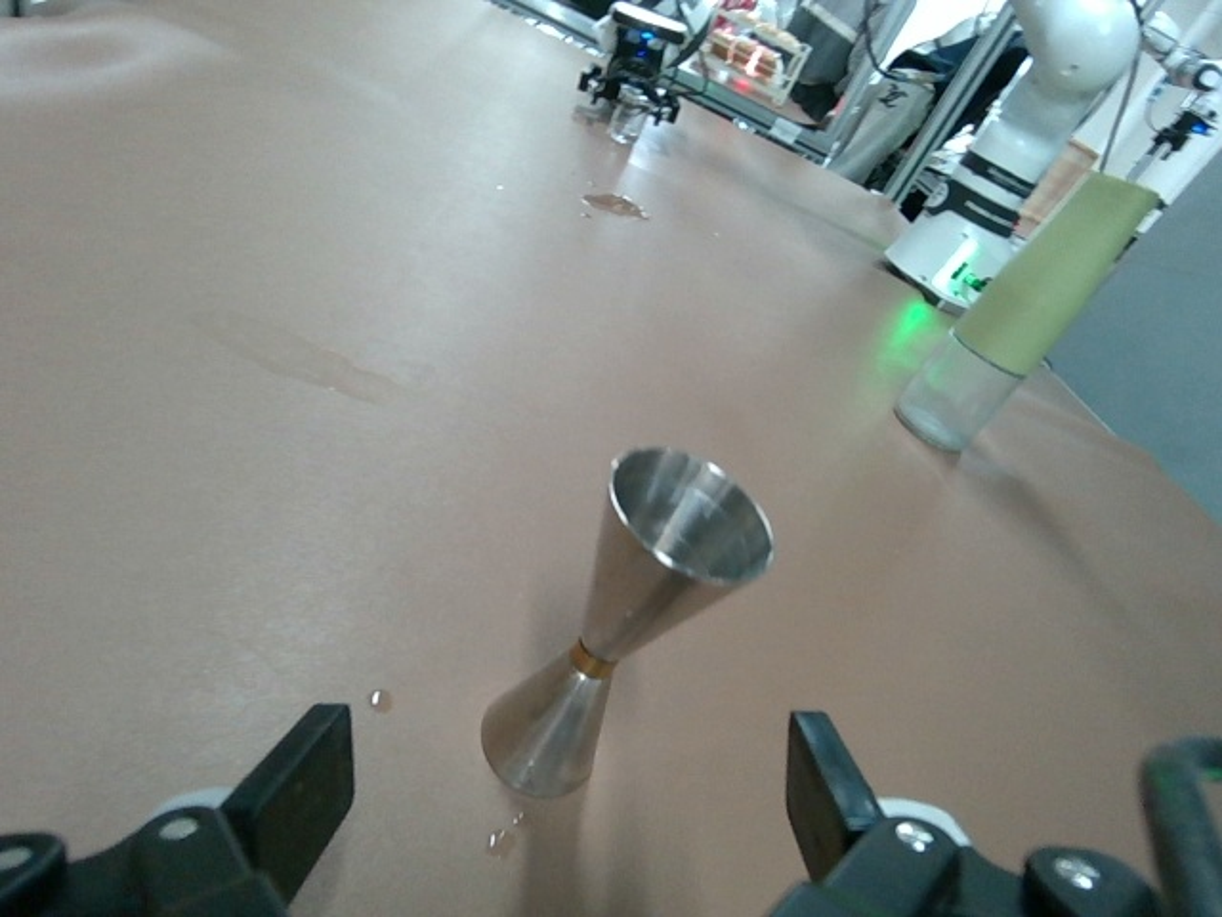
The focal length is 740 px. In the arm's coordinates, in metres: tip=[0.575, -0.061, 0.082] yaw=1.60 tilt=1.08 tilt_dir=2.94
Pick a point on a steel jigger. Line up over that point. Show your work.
Steel jigger: pixel (638, 642)
Going straight down, the gripper lands at: (467, 904)
Offset right in the image ≈ 0.023 m
Offset up in the image ≈ 0.045 m
Image right, in the arm's axes = (cos(yaw), sin(yaw)) = (cos(1.60), sin(1.60)) = (-0.029, 1.000)
Image up, in the arm's axes = (-sin(yaw), cos(yaw)) = (-1.000, -0.029)
Move = offset right × image right + offset up × image up = 0.023 × (-0.029, 1.000) + 0.045 × (-1.000, -0.029) = (-0.046, 0.022) m
Target = tip + move = (0.575, -0.061) + (-0.046, 0.022) = (0.529, -0.039) m
Length of the move = √((-0.046)² + 0.022²) = 0.051 m
Lined up before moving (within 0.02 m)? 0.051 ≥ 0.02, so no
